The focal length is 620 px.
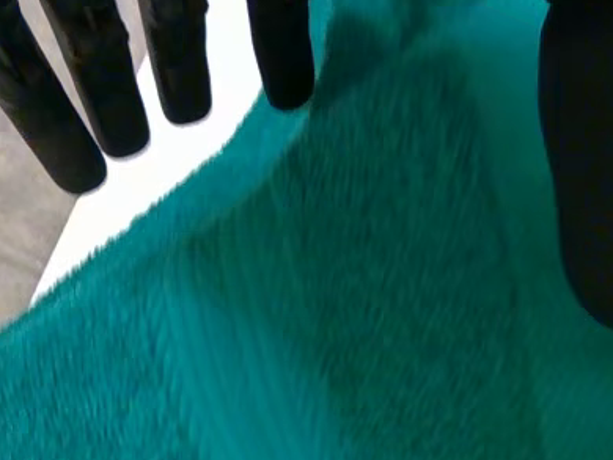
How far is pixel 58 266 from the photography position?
526mm

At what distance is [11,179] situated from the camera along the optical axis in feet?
1.796

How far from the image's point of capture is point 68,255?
0.521m

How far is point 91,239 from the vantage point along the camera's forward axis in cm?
49.1

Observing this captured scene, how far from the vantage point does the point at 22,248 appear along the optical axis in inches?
21.40

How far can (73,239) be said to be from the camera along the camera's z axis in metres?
0.526
